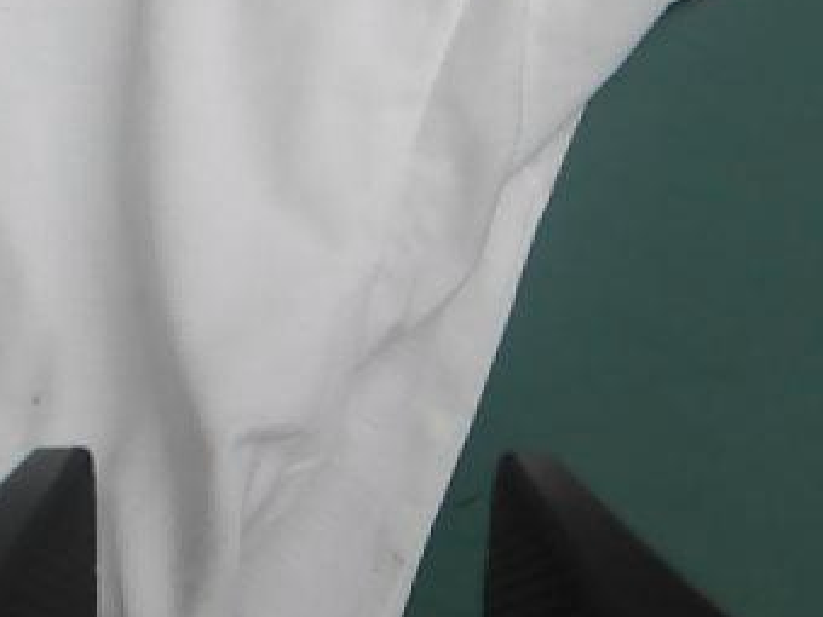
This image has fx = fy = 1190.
Please find the distance between the T-shirt at <15, 73> and the gripper's fingertips. -> About 199 millimeters.
